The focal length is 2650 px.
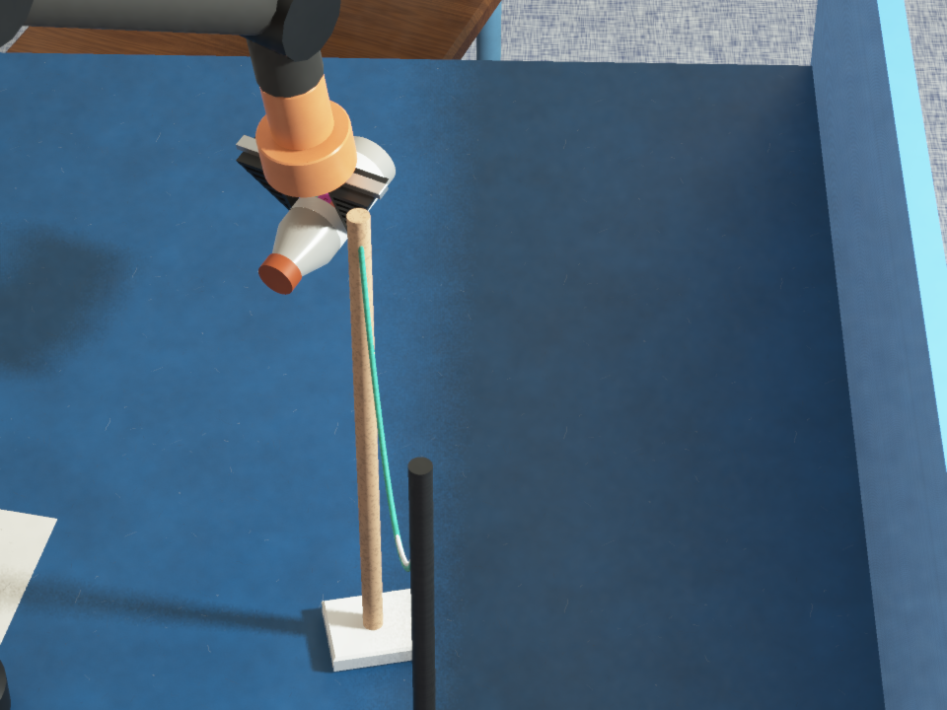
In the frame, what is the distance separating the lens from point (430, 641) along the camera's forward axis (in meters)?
1.591

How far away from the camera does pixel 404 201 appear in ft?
7.495

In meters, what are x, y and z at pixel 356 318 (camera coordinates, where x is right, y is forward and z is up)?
(-0.075, 1.704, 0.024)

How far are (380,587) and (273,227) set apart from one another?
1.558 feet

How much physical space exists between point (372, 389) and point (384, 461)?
0.258 feet

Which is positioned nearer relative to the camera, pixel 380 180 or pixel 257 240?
pixel 380 180

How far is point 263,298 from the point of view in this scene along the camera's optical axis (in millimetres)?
2194

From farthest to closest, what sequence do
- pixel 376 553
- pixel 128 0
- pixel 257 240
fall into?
pixel 257 240 → pixel 376 553 → pixel 128 0

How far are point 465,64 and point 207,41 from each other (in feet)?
1.560

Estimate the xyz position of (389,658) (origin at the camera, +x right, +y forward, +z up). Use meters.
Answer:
(-0.060, 1.903, -0.218)

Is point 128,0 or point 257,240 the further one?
point 257,240

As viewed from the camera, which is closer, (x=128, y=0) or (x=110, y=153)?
(x=128, y=0)

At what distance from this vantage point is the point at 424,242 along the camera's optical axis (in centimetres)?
224.6

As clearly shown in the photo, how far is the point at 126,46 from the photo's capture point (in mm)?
2803

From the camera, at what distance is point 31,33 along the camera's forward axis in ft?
9.252

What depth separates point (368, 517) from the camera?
6.007 ft

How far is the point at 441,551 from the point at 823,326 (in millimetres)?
398

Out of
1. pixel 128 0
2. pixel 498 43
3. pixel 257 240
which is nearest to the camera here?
pixel 128 0

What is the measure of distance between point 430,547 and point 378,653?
0.381 meters

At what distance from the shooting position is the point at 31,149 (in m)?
2.335

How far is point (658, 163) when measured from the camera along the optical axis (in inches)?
91.47

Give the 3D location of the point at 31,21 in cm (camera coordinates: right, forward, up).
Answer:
(-26.6, 159.4, 20.1)

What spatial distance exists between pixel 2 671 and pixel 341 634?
24.1 centimetres
